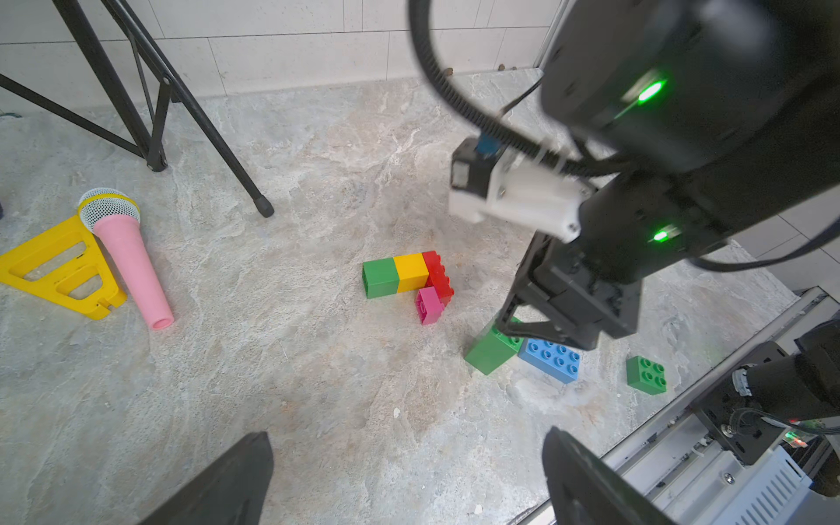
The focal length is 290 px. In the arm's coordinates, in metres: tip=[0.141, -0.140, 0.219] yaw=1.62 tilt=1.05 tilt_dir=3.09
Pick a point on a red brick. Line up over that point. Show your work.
Red brick: pixel (437, 273)
Spot straight below the gripper: (371, 465)
Offset right in the picture ≈ 0.066 m
Offset up in the picture ≈ 0.186 m
Picture right, in the arm's axes = (cos(yaw), sin(yaw)) = (cos(1.62), sin(1.62)) = (-0.049, 0.999)
Picture up, in the arm's axes = (-sin(yaw), cos(yaw)) = (-0.999, -0.049)
Move = offset right × picture right + offset up × picture up = 0.066 × (-0.049, 0.999) + 0.186 × (-0.999, -0.049) = (-0.189, 0.057) m
Target = tip + move = (0.141, -0.140) + (-0.189, 0.057) = (-0.048, -0.083) m
Length of the move = √((-0.189)² + 0.057²) = 0.197 m
Lined up already (within 0.02 m)? 0.197 ≥ 0.02, so no
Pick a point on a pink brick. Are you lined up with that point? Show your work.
Pink brick: pixel (428, 306)
Spot straight below the gripper: (371, 465)
Offset right in the picture ≈ 0.053 m
Offset up in the picture ≈ 0.145 m
Picture right, in the arm's axes = (cos(yaw), sin(yaw)) = (cos(1.62), sin(1.62)) = (-0.049, 0.999)
Picture up, in the arm's axes = (-sin(yaw), cos(yaw)) = (-0.999, -0.049)
Move = offset right × picture right + offset up × picture up = 0.053 × (-0.049, 0.999) + 0.145 × (-0.999, -0.049) = (-0.147, 0.046) m
Target = tip + move = (0.141, -0.140) + (-0.147, 0.046) = (-0.006, -0.094) m
Length of the move = √((-0.147)² + 0.046²) = 0.154 m
Lined up (within 0.02 m)? 0.154 ≥ 0.02, so no
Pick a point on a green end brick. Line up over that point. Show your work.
Green end brick: pixel (379, 278)
Spot straight below the gripper: (371, 465)
Offset right in the picture ≈ -0.005 m (measured in the arm's xy plane; from this camera angle, the point appears right of the landing spot)
Offset up in the picture ≈ 0.172 m
Picture right, in the arm's axes = (cos(yaw), sin(yaw)) = (cos(1.62), sin(1.62)) = (-0.049, 0.999)
Picture up, in the arm's axes = (-sin(yaw), cos(yaw)) = (-0.999, -0.049)
Move = offset right × picture right + offset up × picture up = -0.005 × (-0.049, 0.999) + 0.172 × (-0.999, -0.049) = (-0.172, -0.013) m
Target = tip + move = (0.141, -0.140) + (-0.172, -0.013) = (-0.031, -0.153) m
Length of the move = √((-0.172)² + (-0.013)²) = 0.172 m
Lined up already (within 0.02 m)? 0.172 ≥ 0.02, so no
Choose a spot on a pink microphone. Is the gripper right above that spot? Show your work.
Pink microphone: pixel (132, 264)
Spot straight below the gripper: (371, 465)
Offset right in the picture ≈ -0.263 m
Offset up in the picture ≈ 0.170 m
Picture right, in the arm's axes = (cos(yaw), sin(yaw)) = (cos(1.62), sin(1.62)) = (-0.049, 0.999)
Picture up, in the arm's axes = (-sin(yaw), cos(yaw)) = (-0.999, -0.049)
Move = offset right × picture right + offset up × picture up = -0.263 × (-0.049, 0.999) + 0.170 × (-0.999, -0.049) = (-0.157, -0.271) m
Target = tip + move = (0.141, -0.140) + (-0.157, -0.271) = (-0.016, -0.411) m
Length of the move = √((-0.157)² + (-0.271)²) = 0.313 m
Lined up (within 0.02 m)? 0.313 ≥ 0.02, so no
